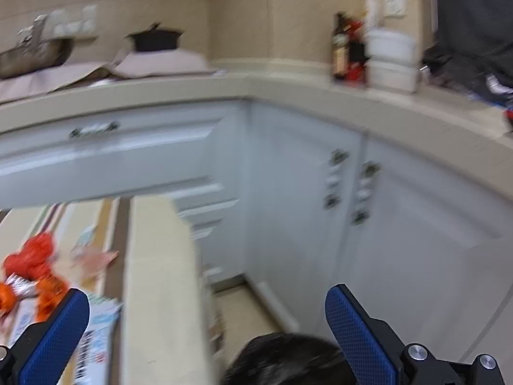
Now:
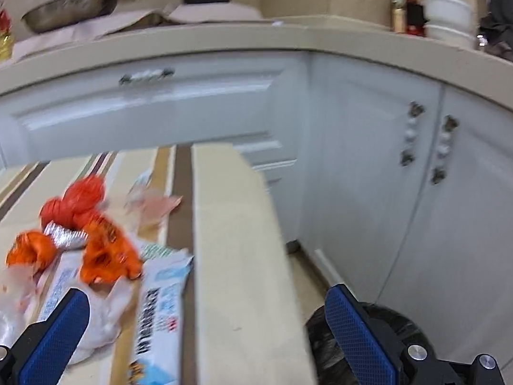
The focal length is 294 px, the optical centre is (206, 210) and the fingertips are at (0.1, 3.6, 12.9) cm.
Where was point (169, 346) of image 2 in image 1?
[99, 373]
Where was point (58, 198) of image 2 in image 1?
[16, 253]
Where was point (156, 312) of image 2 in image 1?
[90, 349]
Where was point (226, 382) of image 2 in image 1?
out of view
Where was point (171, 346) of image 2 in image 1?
[100, 373]
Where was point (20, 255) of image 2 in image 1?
out of view
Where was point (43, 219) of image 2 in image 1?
[6, 270]
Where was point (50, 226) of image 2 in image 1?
[11, 277]
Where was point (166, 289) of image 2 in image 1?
[98, 331]
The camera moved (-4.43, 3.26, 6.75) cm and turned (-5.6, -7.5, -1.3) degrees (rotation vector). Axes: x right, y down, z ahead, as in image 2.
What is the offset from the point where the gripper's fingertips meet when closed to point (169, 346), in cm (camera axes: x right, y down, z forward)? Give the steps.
In image 1: (99, 373)
Lens distortion: too large to triangulate
Depth ≈ 17.3 cm
Right of the camera ≈ -2.4 cm
Down from the camera ≈ 8.7 cm
From the fingertips = (right, down, depth) - fingertips = (-2.4, 8.7, 17.3) - (0.1, 3.6, 12.9) = (-2.5, 5.1, 4.4) cm
Between the fingers? no
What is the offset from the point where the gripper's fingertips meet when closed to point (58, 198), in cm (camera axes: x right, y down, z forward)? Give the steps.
In image 1: (16, 253)
Lens distortion: too large to triangulate
Depth ≈ 29.9 cm
Right of the camera ≈ -16.6 cm
Down from the camera ≈ -1.3 cm
From the fingertips = (right, down, depth) - fingertips = (-16.6, -1.3, 29.9) - (0.1, 3.6, 12.9) = (-16.7, -4.9, 17.0) cm
Between the fingers? no
